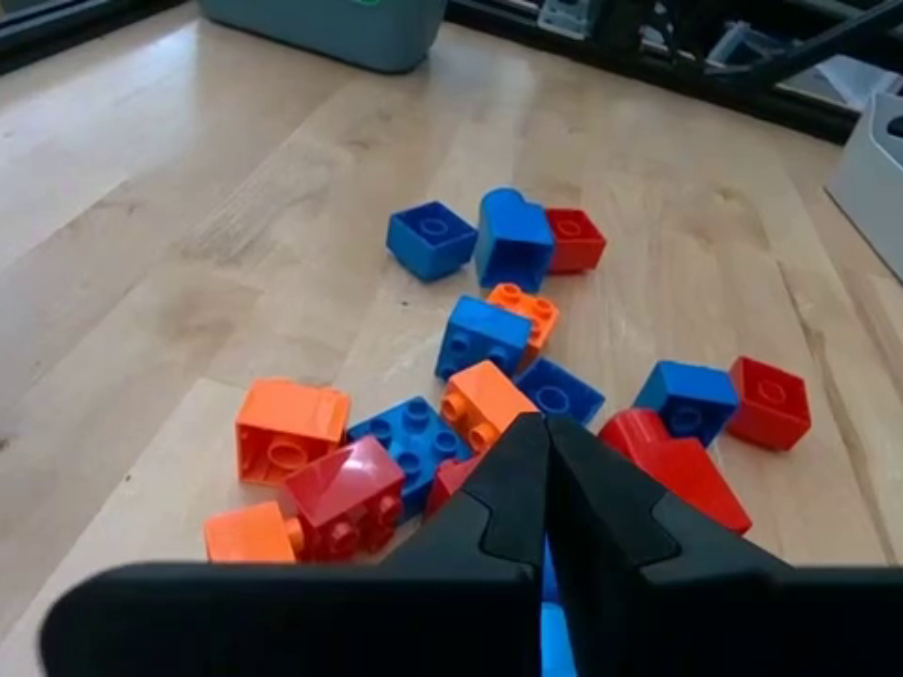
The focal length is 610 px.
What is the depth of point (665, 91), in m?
0.616
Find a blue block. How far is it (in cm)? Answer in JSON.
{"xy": [516, 243], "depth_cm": 29.1}
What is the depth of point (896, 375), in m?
0.344
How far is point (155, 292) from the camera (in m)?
0.251
